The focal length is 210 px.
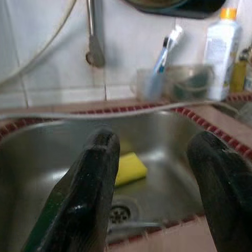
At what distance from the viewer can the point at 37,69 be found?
488mm

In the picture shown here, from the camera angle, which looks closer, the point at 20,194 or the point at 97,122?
the point at 20,194

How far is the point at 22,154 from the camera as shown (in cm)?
43.1

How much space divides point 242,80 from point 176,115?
1.009 ft

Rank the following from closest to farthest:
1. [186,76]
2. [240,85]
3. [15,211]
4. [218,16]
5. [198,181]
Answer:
[198,181] < [15,211] < [186,76] < [218,16] < [240,85]

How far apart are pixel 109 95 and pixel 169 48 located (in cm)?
19.3

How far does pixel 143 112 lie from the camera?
0.504m

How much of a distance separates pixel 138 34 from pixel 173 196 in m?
0.400

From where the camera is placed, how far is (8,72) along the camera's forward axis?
18.63 inches

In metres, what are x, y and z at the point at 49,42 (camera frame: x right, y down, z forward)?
(-0.159, -0.174, 0.445)

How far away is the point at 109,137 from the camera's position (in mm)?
90

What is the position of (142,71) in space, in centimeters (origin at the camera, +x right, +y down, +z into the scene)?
(4.1, -13.7, 53.0)

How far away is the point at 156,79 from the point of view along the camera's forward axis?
517mm

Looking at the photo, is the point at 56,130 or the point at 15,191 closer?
the point at 15,191

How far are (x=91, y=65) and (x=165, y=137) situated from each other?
10.13 inches

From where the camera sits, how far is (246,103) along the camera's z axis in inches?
22.59

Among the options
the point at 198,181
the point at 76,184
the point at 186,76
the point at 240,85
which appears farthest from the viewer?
the point at 240,85

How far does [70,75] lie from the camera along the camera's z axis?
515mm

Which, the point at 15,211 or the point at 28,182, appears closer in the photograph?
the point at 15,211

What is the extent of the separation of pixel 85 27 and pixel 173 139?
1.101 feet

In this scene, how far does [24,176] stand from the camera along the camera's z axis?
1.433ft

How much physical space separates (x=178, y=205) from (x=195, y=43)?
43.0 centimetres

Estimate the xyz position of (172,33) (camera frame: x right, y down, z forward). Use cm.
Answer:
(10.7, -21.2, 47.4)
